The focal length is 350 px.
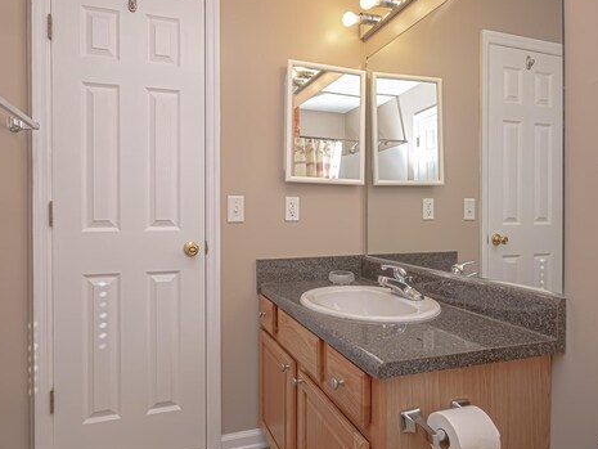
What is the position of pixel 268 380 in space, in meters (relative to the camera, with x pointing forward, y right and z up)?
(1.61, -0.15, -0.70)

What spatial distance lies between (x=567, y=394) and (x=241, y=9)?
1.90 metres

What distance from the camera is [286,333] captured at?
4.57 feet

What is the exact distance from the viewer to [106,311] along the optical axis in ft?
4.82

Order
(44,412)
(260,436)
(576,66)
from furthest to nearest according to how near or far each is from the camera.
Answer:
(260,436), (44,412), (576,66)

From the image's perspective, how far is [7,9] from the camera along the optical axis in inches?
44.8

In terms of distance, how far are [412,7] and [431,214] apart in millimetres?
927

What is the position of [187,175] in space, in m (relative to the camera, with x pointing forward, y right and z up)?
(1.59, -0.53, 0.23)

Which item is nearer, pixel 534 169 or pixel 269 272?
pixel 534 169

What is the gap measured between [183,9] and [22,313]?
149 centimetres

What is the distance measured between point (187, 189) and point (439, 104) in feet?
3.74

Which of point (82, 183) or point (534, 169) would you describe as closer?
point (534, 169)

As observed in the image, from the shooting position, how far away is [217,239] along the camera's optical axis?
5.41 feet

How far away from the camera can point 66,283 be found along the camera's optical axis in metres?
1.40

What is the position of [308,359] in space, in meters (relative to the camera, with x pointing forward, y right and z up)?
(1.21, 0.02, -0.45)

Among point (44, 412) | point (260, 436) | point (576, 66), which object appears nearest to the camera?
point (576, 66)

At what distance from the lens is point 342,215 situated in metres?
1.91

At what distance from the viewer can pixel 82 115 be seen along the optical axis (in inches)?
55.3

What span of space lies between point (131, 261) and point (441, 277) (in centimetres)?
130

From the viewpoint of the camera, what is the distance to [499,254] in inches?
49.6

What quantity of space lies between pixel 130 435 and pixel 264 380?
0.65 meters

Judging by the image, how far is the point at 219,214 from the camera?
5.41 feet
